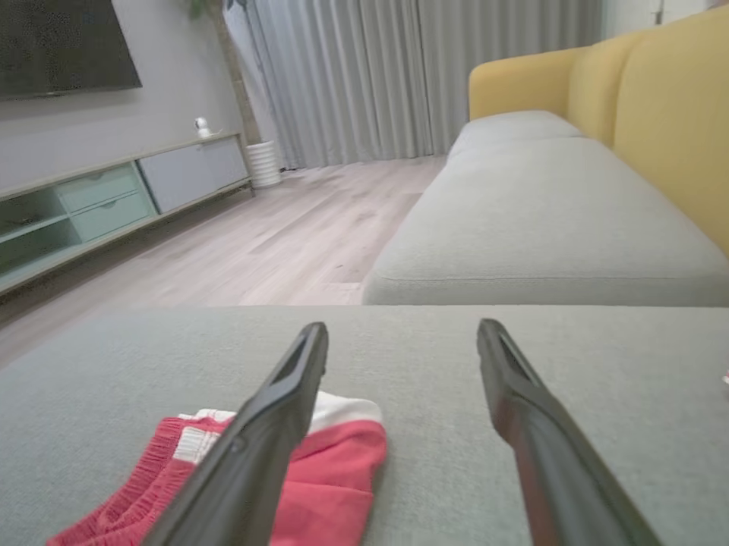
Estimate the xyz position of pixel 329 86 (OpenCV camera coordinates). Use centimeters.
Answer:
(-31.6, -174.3, 367.8)

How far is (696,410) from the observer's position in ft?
0.729

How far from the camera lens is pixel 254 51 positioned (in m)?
3.760

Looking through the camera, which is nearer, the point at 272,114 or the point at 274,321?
the point at 274,321

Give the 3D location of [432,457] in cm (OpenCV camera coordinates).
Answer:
(4.4, 12.1, 23.2)

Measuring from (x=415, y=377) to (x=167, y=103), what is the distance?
316.2 centimetres

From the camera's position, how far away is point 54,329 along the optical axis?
1.538 m

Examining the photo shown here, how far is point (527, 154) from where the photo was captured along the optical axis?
1.116 metres

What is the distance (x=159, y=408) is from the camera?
34.1 centimetres

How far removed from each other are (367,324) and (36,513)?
30.6 cm

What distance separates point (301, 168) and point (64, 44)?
2.185 meters

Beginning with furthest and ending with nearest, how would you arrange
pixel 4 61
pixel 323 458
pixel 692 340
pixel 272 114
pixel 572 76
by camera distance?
1. pixel 272 114
2. pixel 572 76
3. pixel 4 61
4. pixel 692 340
5. pixel 323 458

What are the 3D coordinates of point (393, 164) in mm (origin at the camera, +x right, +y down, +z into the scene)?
(268, -970, 3441)

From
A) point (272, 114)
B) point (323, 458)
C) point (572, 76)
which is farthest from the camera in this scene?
point (272, 114)

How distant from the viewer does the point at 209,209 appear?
3055mm

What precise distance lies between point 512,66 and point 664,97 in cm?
183.5

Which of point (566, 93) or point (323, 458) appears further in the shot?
point (566, 93)

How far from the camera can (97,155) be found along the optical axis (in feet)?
7.766

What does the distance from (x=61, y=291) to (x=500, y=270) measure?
2176mm

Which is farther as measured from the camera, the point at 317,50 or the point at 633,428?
the point at 317,50

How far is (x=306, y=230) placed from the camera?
2.104 meters

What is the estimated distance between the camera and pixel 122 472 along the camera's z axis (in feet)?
0.924

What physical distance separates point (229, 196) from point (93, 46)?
133.6 centimetres
